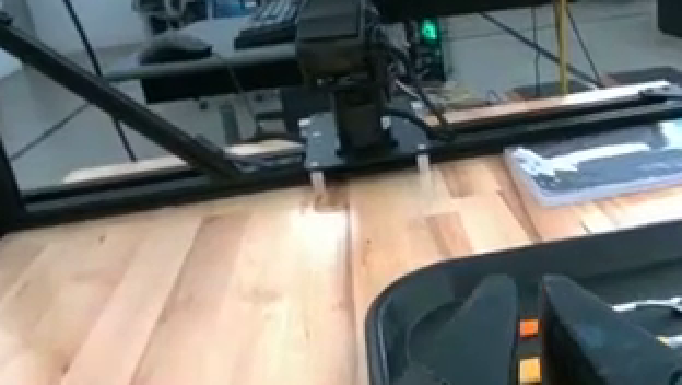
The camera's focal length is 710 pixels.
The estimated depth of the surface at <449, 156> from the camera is 72.4 centimetres.
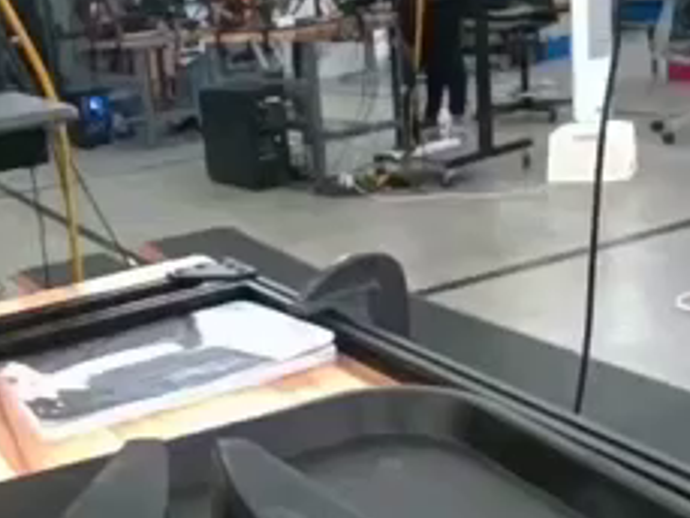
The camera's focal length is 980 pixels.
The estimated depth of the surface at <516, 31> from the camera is 486.4 centimetres.
